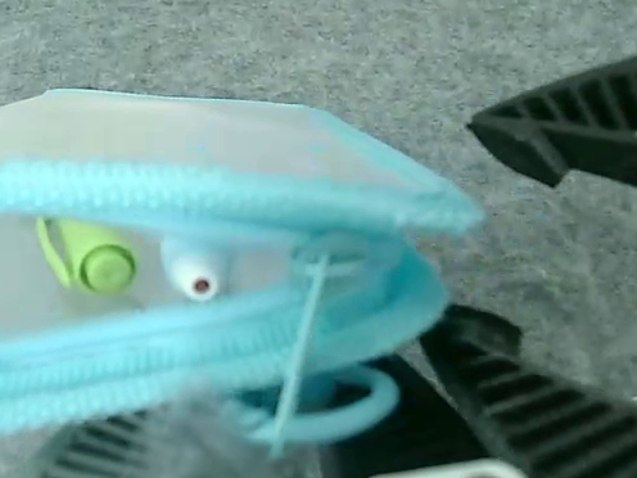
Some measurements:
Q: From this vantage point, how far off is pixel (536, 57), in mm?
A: Approx. 274 millimetres.
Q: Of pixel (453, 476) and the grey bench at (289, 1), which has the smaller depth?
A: Pixel (453, 476).
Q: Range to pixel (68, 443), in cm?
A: Approx. 8.7 centimetres.
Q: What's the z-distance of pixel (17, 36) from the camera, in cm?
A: Approx. 27.8 centimetres.
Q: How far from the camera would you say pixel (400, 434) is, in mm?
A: Approx. 91 millimetres.
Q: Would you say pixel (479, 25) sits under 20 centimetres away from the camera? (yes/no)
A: No.
